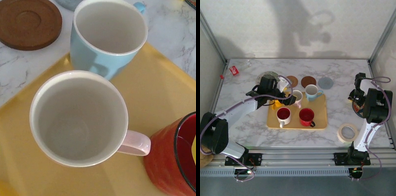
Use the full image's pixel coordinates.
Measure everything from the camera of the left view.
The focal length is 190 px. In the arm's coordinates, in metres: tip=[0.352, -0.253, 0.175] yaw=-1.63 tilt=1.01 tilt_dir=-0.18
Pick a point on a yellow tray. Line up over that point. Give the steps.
Yellow tray: pixel (173, 91)
Spot straight below the gripper: (79, 155)
Gap right in the picture ≈ 0.158 m
Gap up in the picture ≈ 0.112 m
Picture right, in the arm's axes = (cos(yaw), sin(yaw)) = (cos(-1.63), sin(-1.63)) = (-0.059, -0.998)
Picture up, in the arm's axes = (-sin(yaw), cos(yaw)) = (0.998, -0.059)
Move = gap right · picture right + gap up · picture up = 0.158 · (-0.059, -0.998) + 0.112 · (0.998, -0.059) = (0.102, -0.164) m
Goal = tip + move = (0.352, -0.253) + (0.102, -0.164) = (0.454, -0.417) m
Distance to move = √(0.102² + (-0.164)²) = 0.193 m
Lined up already (within 0.02 m)? 0.193 ≥ 0.02, so no
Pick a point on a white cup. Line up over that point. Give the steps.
White cup: pixel (79, 119)
Spot straight below the gripper: (79, 155)
Gap right in the picture ≈ 0.009 m
Gap up in the picture ≈ 0.055 m
Picture right, in the arm's axes = (cos(yaw), sin(yaw)) = (cos(-1.63), sin(-1.63)) = (-0.059, -0.998)
Picture up, in the arm's axes = (-sin(yaw), cos(yaw)) = (0.998, -0.059)
Move = gap right · picture right + gap up · picture up = 0.009 · (-0.059, -0.998) + 0.055 · (0.998, -0.059) = (0.054, -0.012) m
Goal = tip + move = (0.352, -0.253) + (0.054, -0.012) = (0.406, -0.265) m
Distance to move = √(0.054² + (-0.012)²) = 0.055 m
Lined up already (within 0.02 m)? 0.055 ≥ 0.02, so no
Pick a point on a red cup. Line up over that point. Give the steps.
Red cup: pixel (173, 161)
Spot straight below the gripper: (79, 155)
Gap right in the picture ≈ 0.091 m
Gap up in the picture ≈ -0.001 m
Picture right, in the arm's axes = (cos(yaw), sin(yaw)) = (cos(-1.63), sin(-1.63)) = (-0.059, -0.998)
Picture up, in the arm's axes = (-sin(yaw), cos(yaw)) = (0.998, -0.059)
Move = gap right · picture right + gap up · picture up = 0.091 · (-0.059, -0.998) + (-0.001) · (0.998, -0.059) = (-0.006, -0.091) m
Goal = tip + move = (0.352, -0.253) + (-0.006, -0.091) = (0.346, -0.344) m
Distance to move = √((-0.006)² + (-0.091)²) = 0.091 m
Lined up already (within 0.02 m)? 0.091 ≥ 0.02, so no
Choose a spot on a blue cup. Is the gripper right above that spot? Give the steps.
Blue cup: pixel (109, 27)
Spot straight below the gripper: (79, 155)
Gap right in the picture ≈ 0.035 m
Gap up in the picture ≈ 0.164 m
Picture right, in the arm's axes = (cos(yaw), sin(yaw)) = (cos(-1.63), sin(-1.63)) = (-0.059, -0.998)
Picture up, in the arm's axes = (-sin(yaw), cos(yaw)) = (0.998, -0.059)
Move = gap right · picture right + gap up · picture up = 0.035 · (-0.059, -0.998) + 0.164 · (0.998, -0.059) = (0.162, -0.045) m
Goal = tip + move = (0.352, -0.253) + (0.162, -0.045) = (0.514, -0.298) m
Distance to move = √(0.162² + (-0.045)²) = 0.168 m
Lined up (within 0.02 m)? 0.168 ≥ 0.02, so no
